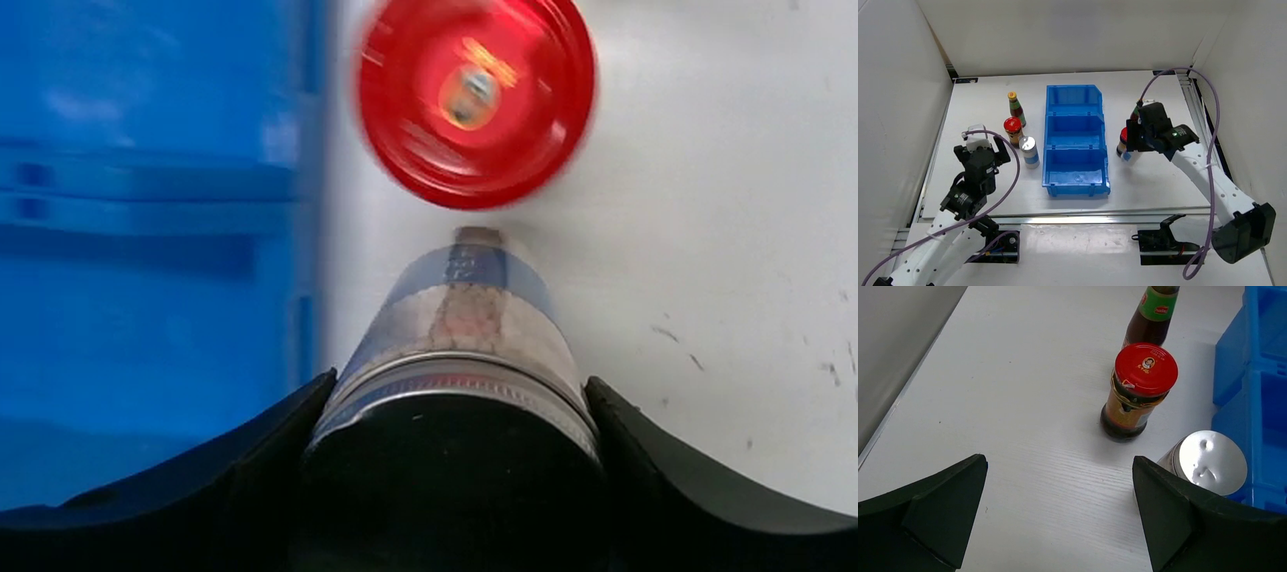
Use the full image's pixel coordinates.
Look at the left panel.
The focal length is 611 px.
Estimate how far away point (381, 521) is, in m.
0.102
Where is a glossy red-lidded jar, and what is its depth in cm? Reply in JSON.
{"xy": [476, 81], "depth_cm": 15.9}
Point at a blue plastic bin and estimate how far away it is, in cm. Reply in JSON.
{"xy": [146, 170], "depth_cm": 19.8}
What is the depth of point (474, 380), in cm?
10.1
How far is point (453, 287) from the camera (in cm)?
15.3
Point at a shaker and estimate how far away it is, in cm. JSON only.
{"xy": [453, 537], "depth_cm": 10.2}
